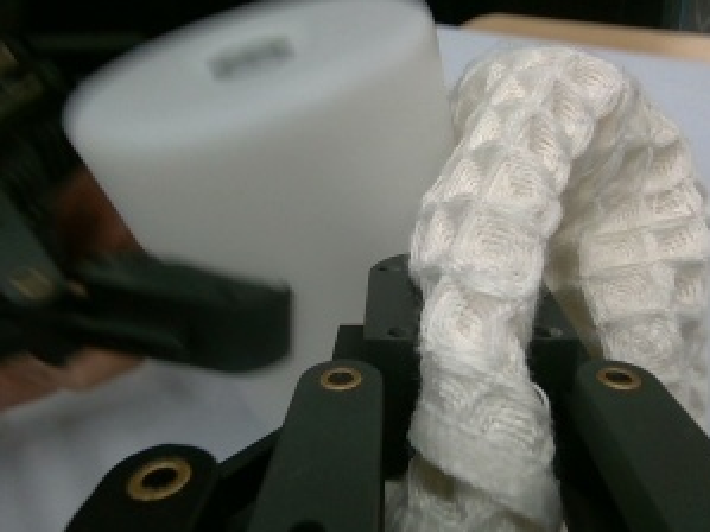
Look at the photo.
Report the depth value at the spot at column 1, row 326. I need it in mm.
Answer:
Approximately 105 millimetres.
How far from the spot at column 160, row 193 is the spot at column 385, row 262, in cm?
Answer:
Approximately 4.9 centimetres.
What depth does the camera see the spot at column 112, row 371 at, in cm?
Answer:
Approximately 19.1 centimetres.
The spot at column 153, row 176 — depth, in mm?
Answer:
Approximately 102 millimetres.
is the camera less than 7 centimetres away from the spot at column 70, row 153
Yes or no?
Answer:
No.
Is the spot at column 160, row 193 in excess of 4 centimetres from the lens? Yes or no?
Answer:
Yes.
